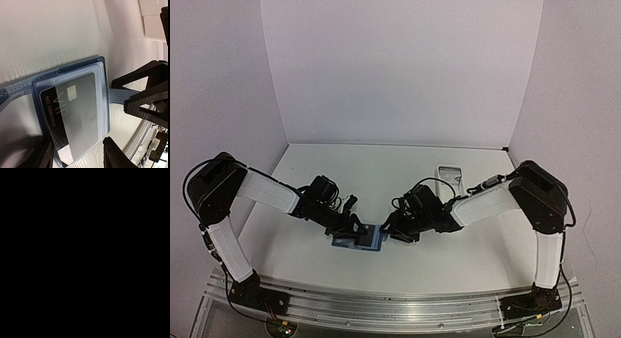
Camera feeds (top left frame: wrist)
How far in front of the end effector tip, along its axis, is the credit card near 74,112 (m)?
0.019 meters forward.

